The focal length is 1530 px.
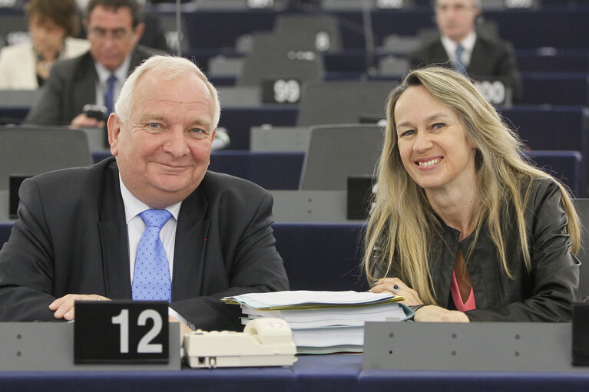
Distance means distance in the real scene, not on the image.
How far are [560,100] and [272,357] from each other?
828 cm

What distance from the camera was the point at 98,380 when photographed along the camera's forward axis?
98.7 inches

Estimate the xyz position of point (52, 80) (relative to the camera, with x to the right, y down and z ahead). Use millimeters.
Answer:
(-1208, -579, 7626)

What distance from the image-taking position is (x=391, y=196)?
392 cm

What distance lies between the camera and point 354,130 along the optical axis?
5.56 meters

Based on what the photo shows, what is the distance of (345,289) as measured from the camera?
14.8 ft

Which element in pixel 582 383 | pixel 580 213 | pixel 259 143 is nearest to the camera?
pixel 582 383

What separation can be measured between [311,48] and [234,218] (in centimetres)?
799

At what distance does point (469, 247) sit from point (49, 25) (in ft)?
19.1

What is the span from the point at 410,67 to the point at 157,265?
266 inches

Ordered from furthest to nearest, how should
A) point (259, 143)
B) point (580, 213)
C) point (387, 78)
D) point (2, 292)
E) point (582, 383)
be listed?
point (387, 78) → point (259, 143) → point (580, 213) → point (2, 292) → point (582, 383)

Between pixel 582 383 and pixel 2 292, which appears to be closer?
pixel 582 383

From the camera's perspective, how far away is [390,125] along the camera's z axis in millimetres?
3917

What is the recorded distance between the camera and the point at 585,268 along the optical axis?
3.86m

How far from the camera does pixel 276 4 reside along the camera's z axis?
15241mm

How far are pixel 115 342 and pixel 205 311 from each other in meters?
0.72

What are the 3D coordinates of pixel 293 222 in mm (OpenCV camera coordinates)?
(-2, 80, 4519)

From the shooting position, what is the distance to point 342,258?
449 centimetres

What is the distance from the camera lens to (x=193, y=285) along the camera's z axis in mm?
3544

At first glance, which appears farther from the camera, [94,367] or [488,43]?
[488,43]

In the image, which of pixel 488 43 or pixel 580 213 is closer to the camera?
pixel 580 213

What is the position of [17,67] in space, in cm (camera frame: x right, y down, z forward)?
(-179, -83, 987)

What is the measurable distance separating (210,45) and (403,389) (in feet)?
39.2
